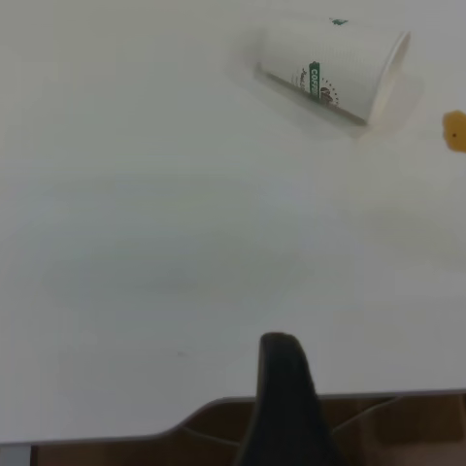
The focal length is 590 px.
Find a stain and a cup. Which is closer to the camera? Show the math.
Stain: pixel (461, 131), depth ≈ 58.1 cm
Cup: pixel (345, 62), depth ≈ 51.7 cm
Depths: 51.7 < 58.1
Answer: cup
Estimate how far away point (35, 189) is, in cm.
53.7
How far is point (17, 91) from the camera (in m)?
0.583
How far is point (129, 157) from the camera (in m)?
0.555
